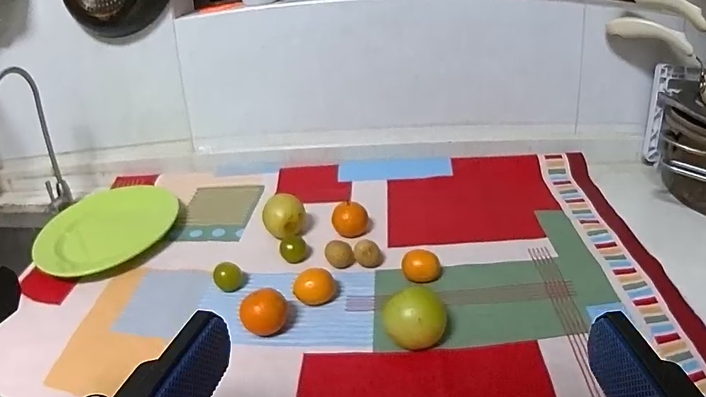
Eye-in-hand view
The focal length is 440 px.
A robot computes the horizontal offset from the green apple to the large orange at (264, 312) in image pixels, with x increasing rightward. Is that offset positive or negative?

Negative.

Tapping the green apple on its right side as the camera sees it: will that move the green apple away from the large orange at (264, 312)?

No.

